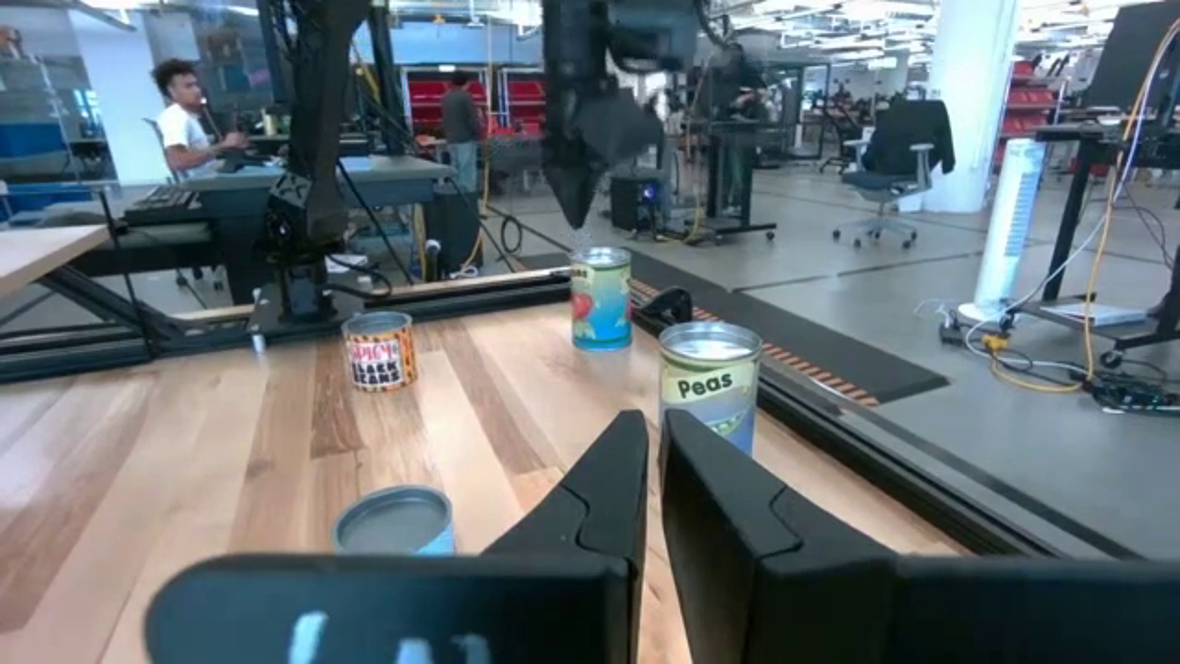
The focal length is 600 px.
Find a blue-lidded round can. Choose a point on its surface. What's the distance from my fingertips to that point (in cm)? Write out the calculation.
Where the fingertips would meet: pixel (659, 439), depth ≈ 10.9 cm
Blue-lidded round can: pixel (395, 524), depth ≈ 35.1 cm
Forward = object depth − fingertip depth = 35.1 − 10.9 = 24.2 cm
Right of the fingertips ≈ -13.2 cm
Down from the fingertips ≈ 9.1 cm
Straight-line distance = √(forward² + right² + down²) = √(24.2² + (-13.2)² + 9.1²) = 29.0 cm
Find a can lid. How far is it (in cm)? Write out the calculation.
Position in the image: (719, 342)
Edges: (660, 342), (760, 342)
Apparent size = 760 − 660 = 100 px
Actual size ≈ 6.6 cm
Depth = focal length × actual size ÷ apparent size = 600 × 6.6 ÷ 100 = 39.6 cm
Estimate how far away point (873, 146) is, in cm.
443.2
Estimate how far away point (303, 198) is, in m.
0.633
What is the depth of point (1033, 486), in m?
1.766
